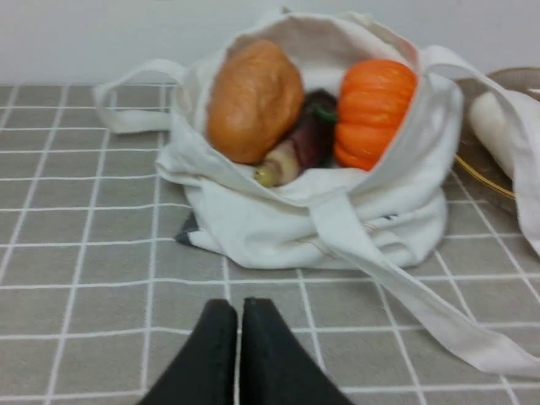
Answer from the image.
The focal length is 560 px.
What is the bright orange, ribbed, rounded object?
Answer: It looks like a small pumpkin.
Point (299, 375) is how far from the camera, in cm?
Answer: 8.5 cm
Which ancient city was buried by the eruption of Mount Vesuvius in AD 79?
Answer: Pompeii
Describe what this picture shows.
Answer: A white cloth bag holding several food items sits open on a gray tiled counter, with part of a round container at the right and dark gripper fingers at the bottom.
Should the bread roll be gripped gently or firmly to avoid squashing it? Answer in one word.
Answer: Gently
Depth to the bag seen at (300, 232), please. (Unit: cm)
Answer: 34.0 cm
